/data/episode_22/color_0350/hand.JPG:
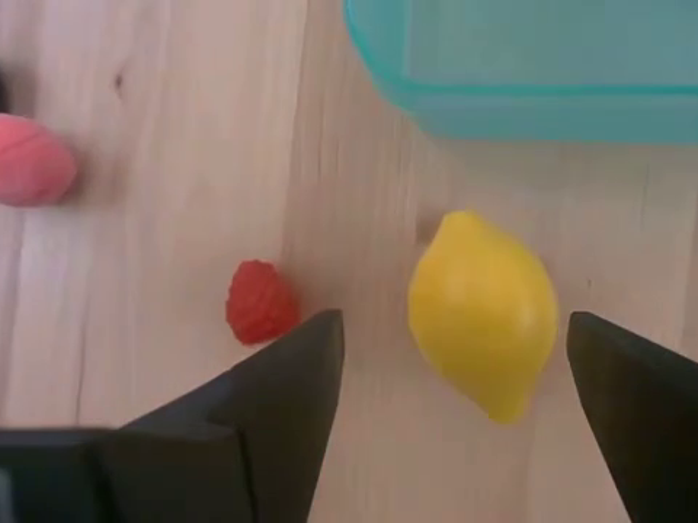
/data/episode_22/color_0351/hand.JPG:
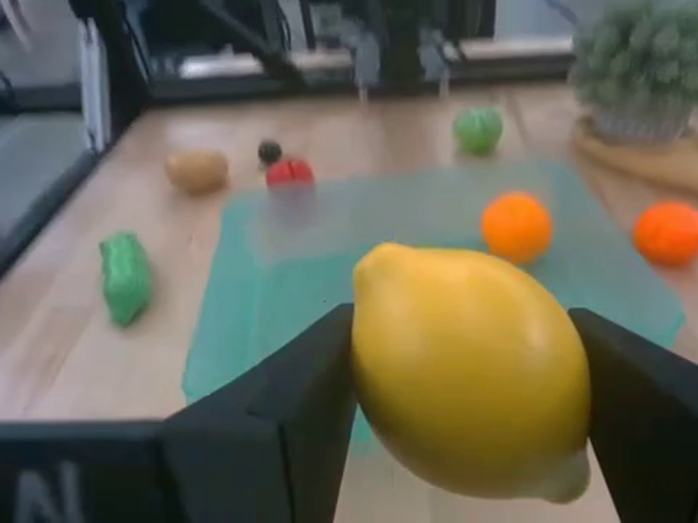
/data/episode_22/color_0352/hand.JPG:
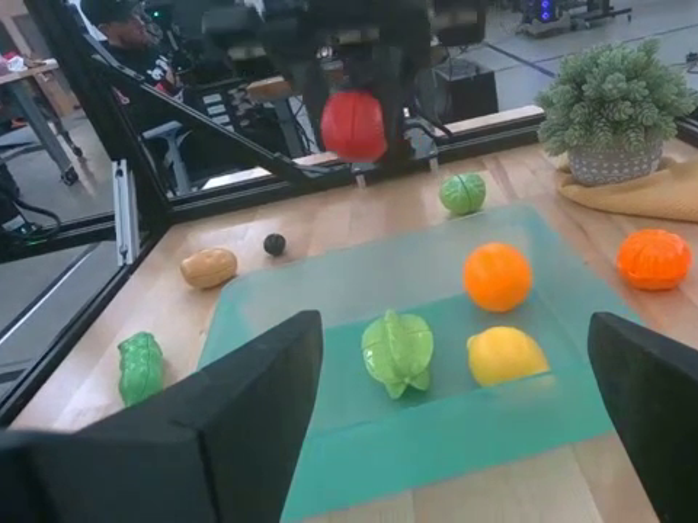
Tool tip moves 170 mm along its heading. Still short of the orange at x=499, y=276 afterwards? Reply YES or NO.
YES
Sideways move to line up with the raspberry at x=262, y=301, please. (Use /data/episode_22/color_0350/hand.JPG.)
For the fingers to line up with the raspberry at x=262, y=301, the hand should shift 60 mm to the left.
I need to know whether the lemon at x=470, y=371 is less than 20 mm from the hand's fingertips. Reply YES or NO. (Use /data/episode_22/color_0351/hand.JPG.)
NO
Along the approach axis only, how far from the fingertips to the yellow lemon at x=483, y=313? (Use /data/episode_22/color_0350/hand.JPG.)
Only counting the approach direction, the yellow lemon at x=483, y=313 is forward of the fingertip plane by 14 mm.
